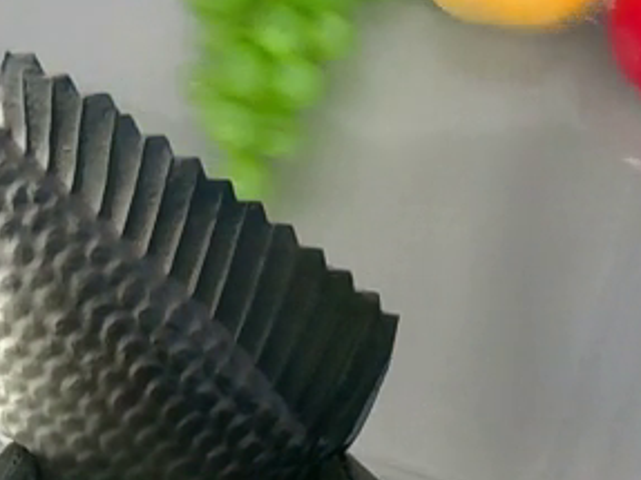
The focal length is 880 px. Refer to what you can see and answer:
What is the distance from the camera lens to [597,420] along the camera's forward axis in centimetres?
32.2

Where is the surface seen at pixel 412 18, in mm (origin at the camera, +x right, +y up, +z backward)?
(33, 83, -355)

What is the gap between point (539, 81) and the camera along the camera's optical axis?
0.345 meters

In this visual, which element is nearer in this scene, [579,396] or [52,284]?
[52,284]

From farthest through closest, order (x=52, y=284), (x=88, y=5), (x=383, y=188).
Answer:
(x=88, y=5)
(x=383, y=188)
(x=52, y=284)

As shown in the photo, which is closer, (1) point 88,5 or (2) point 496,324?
(2) point 496,324

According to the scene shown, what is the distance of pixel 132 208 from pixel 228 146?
19.1cm

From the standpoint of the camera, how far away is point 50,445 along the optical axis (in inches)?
4.95

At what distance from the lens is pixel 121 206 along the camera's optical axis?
0.402ft

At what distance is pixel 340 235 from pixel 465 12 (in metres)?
0.089

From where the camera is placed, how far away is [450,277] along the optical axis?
33.6 centimetres

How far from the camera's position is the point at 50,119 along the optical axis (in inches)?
4.72

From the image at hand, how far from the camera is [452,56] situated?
35.0 cm

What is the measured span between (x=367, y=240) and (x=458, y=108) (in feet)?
0.194

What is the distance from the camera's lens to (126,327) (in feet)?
0.398

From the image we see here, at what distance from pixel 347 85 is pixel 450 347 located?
0.108m

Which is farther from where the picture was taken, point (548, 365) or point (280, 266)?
point (548, 365)

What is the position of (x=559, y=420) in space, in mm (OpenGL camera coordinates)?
(85, -65, -323)

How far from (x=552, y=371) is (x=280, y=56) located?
0.149m

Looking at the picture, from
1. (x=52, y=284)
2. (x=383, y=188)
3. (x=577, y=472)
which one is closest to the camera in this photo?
(x=52, y=284)

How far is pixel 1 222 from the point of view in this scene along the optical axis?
0.385 feet

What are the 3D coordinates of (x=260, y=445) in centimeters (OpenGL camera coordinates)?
(-0.9, -3.1, -12.9)

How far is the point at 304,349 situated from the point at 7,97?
0.057 m
